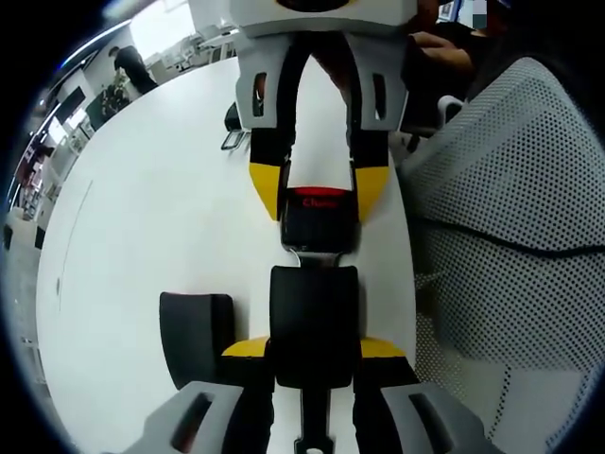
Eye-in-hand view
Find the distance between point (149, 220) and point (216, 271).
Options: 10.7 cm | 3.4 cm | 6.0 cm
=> 10.7 cm
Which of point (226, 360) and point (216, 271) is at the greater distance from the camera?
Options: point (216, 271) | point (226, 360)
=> point (216, 271)
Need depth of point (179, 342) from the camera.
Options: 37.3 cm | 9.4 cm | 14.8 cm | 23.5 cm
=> 9.4 cm
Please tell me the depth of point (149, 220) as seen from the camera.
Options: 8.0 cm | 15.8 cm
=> 15.8 cm
